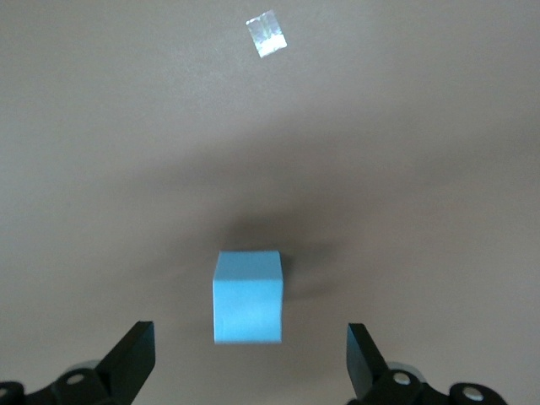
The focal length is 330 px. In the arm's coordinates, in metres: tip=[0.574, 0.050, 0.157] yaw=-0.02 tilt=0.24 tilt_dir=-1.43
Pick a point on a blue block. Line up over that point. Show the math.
Blue block: at (248, 297)
Spot straight below the gripper: (254, 217)
Gap right in the image ≈ -0.006 m
Gap up in the image ≈ -0.039 m
Image right, in the arm's axes = (cos(yaw), sin(yaw)) = (cos(-0.02), sin(-0.02)) = (1.000, -0.020)
Image up, in the arm's axes = (-sin(yaw), cos(yaw)) = (0.020, 1.000)
Move = gap right · image right + gap up · image up = -0.006 · (1.000, -0.020) + (-0.039) · (0.020, 1.000) = (-0.007, -0.039) m
Target = tip + move = (0.574, 0.050) + (-0.007, -0.039) = (0.567, 0.011) m
Distance to move = √((-0.007)² + (-0.039)²) = 0.040 m
Lined up to begin with (within 0.02 m)? 0.040 ≥ 0.02, so no
